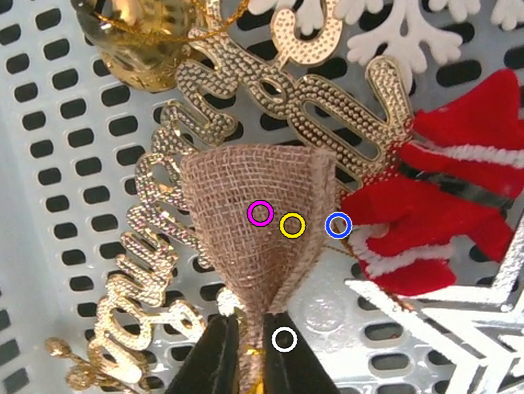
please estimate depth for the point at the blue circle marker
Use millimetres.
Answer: 125 mm.
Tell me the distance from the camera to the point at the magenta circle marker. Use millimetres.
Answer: 101 mm.
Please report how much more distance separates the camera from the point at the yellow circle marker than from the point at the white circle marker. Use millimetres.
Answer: 24 mm.
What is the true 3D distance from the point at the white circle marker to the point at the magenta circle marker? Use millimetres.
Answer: 32 mm.
